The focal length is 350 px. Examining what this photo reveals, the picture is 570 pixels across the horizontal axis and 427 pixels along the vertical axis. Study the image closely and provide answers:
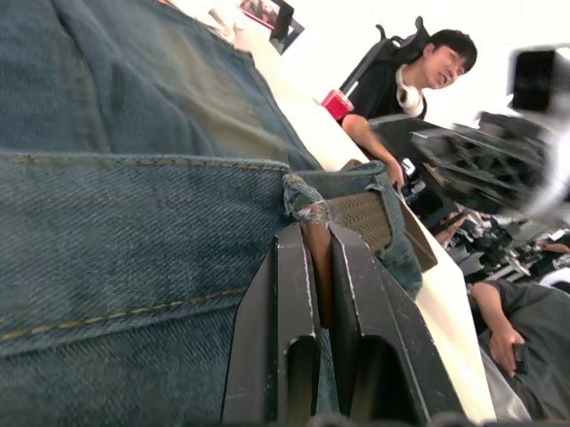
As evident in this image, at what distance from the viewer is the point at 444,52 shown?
1.046m

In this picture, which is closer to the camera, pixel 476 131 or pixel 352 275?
pixel 352 275

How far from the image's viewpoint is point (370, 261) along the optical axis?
76 mm

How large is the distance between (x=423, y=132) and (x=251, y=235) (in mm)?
120

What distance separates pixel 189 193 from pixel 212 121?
0.174 meters

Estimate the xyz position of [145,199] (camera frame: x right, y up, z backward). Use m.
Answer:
(-0.040, 0.003, -0.100)

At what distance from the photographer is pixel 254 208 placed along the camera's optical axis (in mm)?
117

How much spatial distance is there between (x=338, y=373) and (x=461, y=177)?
0.552 ft

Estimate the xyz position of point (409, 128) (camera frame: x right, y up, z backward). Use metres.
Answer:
(0.065, 0.044, -0.186)

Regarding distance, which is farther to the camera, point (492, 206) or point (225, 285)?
point (492, 206)

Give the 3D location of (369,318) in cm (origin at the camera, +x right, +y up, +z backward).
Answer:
(1.5, -1.9, -6.3)

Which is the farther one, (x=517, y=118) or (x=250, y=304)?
(x=517, y=118)

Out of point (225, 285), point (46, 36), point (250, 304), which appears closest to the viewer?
point (250, 304)

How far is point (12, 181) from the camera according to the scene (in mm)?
82

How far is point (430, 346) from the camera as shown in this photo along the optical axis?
60mm

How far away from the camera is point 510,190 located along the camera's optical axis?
0.210 metres

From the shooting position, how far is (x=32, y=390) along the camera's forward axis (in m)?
0.071

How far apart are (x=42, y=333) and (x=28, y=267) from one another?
0.049ft

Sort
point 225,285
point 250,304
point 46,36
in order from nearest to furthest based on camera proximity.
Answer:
point 250,304 < point 225,285 < point 46,36

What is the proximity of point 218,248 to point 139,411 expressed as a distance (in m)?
0.046

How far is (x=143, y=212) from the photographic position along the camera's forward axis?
0.097 m

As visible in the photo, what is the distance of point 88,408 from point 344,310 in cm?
5.8

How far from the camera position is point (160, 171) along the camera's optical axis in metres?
0.109
